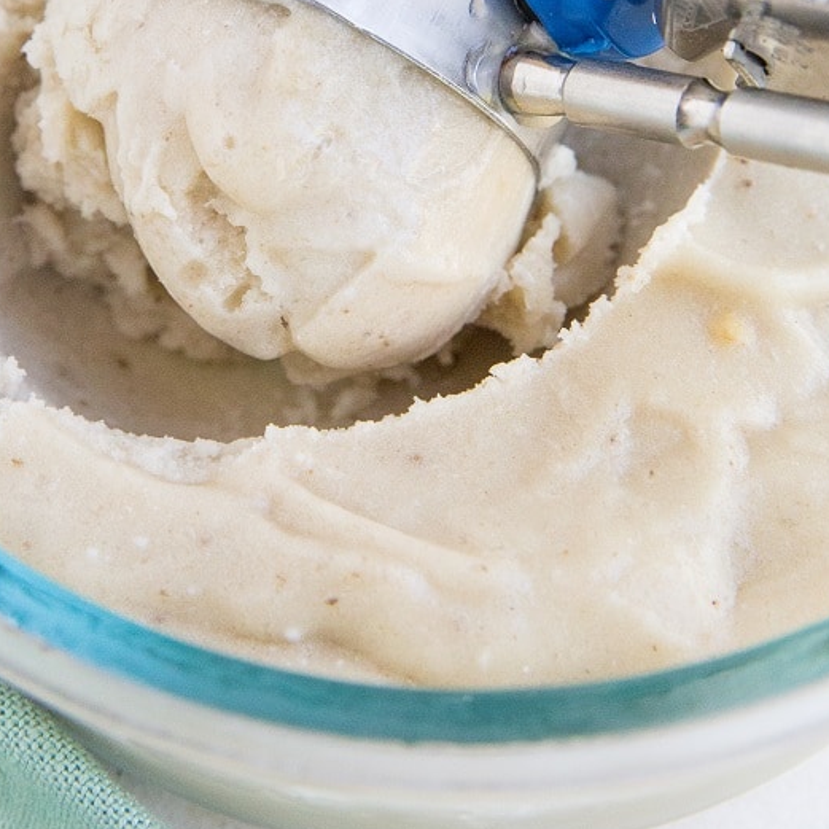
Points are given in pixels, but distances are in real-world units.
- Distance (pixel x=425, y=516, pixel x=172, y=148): 5 centimeters.
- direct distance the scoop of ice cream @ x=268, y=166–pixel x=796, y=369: 6 centimeters.
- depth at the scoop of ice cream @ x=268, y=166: 29 centimeters.
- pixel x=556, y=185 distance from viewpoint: 31 centimeters.
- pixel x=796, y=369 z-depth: 29 centimeters.
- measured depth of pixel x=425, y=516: 28 centimeters.
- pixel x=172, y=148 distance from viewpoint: 30 centimeters.
